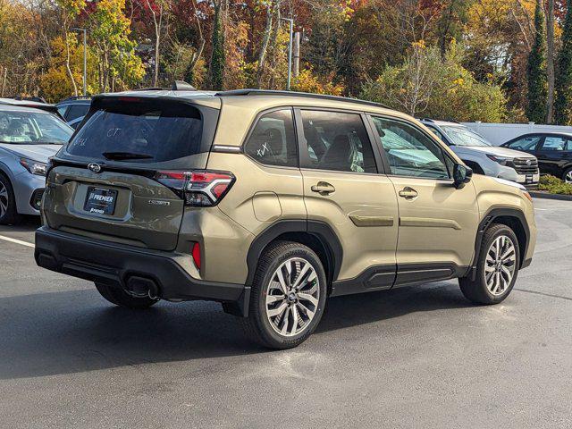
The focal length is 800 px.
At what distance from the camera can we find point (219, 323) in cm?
630

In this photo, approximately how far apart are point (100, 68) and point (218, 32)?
777 centimetres

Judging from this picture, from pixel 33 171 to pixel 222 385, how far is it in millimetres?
6663

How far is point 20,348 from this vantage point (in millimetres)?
5414

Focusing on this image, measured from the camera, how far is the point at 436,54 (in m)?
39.0

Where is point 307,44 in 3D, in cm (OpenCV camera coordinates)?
(158, -1227, 5794)

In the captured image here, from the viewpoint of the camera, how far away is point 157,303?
22.6ft

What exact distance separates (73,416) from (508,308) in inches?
174

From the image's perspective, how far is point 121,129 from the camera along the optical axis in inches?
220

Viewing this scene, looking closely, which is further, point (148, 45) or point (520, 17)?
point (148, 45)

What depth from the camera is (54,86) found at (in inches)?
2210

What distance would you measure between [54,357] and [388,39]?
51.9 m

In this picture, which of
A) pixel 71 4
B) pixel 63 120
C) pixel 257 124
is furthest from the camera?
pixel 71 4

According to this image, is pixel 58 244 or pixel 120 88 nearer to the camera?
pixel 58 244

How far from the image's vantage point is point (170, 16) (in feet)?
183

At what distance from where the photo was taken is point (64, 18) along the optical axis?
53.3 meters

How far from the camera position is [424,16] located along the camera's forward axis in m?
53.3

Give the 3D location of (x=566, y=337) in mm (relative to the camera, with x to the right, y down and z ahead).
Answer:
(2218, 973, 6367)

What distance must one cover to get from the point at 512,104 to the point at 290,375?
4862cm

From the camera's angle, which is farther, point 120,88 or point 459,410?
point 120,88

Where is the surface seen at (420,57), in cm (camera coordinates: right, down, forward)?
(625, -729, 3738)

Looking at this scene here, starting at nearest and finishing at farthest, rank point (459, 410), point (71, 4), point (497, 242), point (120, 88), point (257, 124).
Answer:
point (459, 410) → point (257, 124) → point (497, 242) → point (71, 4) → point (120, 88)

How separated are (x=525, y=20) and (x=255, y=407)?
4885 cm
